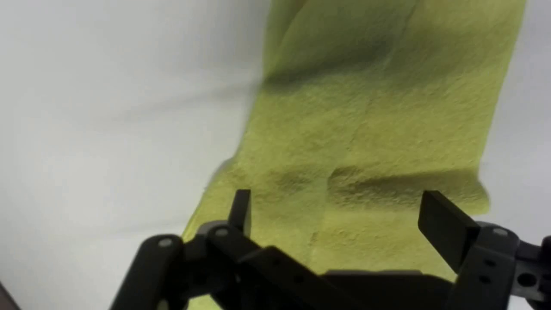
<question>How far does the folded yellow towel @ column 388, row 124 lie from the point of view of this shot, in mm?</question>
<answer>Depth: 217 mm.</answer>
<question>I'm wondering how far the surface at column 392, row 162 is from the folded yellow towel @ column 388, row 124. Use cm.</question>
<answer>I'd say 2.8 cm.</answer>
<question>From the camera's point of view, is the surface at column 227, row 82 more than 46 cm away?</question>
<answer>no</answer>
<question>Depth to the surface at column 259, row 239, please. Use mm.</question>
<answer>I'd estimate 253 mm.</answer>
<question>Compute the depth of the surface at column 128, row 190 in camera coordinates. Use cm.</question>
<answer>Approximately 24.9 cm.</answer>
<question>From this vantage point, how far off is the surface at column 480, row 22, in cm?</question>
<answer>Close to 19.3 cm.</answer>
